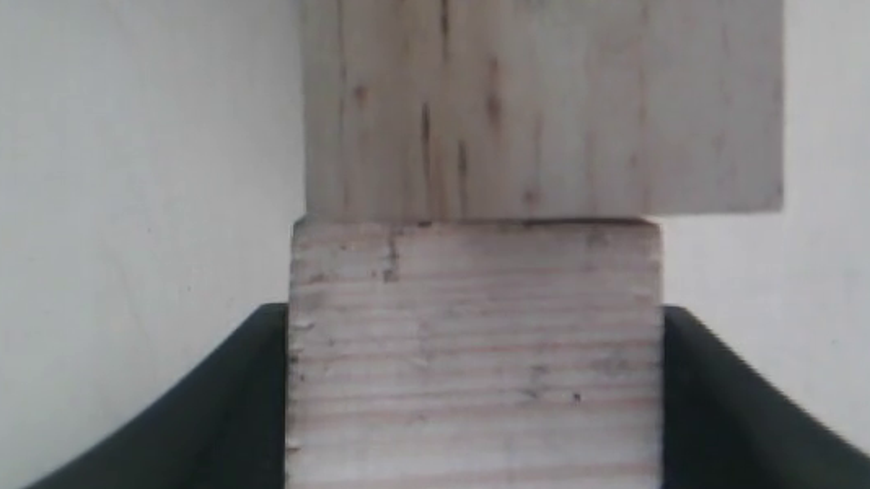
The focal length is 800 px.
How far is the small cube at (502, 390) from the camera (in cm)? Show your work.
Real size ≈ 4.5 cm
Endpoints: (287, 390), (660, 390)
Size in pixels = 660 − 287 = 373 px
Depth = focal length × real size / size in pixels = 800 × 4.5 / 373 = 9.7 cm
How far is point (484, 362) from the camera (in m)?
0.096
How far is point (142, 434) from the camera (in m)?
0.079
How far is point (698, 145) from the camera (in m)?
0.086
